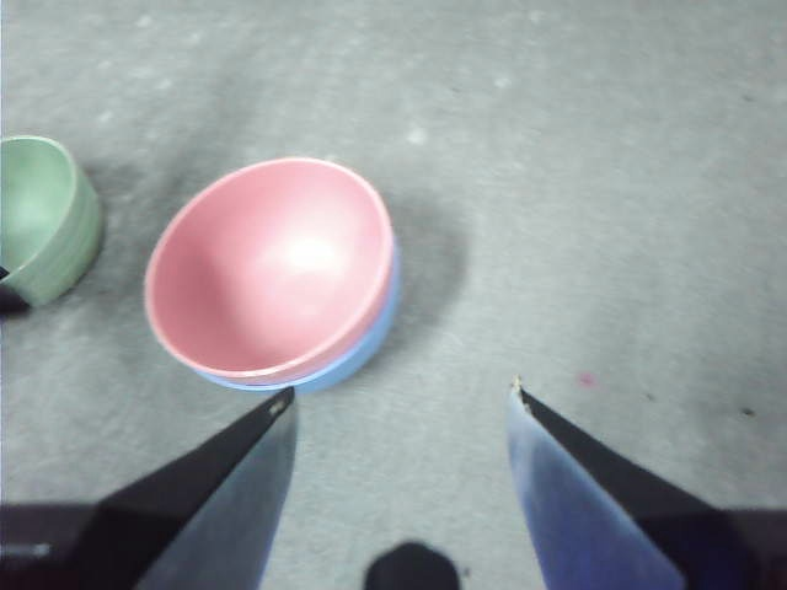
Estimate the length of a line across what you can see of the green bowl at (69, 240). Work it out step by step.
True size ≈ 12.5 cm
Edges: (51, 139), (51, 300)
Size in the image = 300 - 139 = 161 px
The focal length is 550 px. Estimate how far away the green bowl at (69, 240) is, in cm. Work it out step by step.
Depth = focal length * true size / size in the image = 550 * 12.5 / 161 = 42.7 cm
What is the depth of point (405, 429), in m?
0.352
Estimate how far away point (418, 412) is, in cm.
35.5
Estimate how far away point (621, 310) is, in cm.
36.1
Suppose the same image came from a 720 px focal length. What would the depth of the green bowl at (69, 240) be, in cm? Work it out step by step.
Depth = focal length * true size / size in the image = 720 * 12.5 / 161 = 55.9 cm
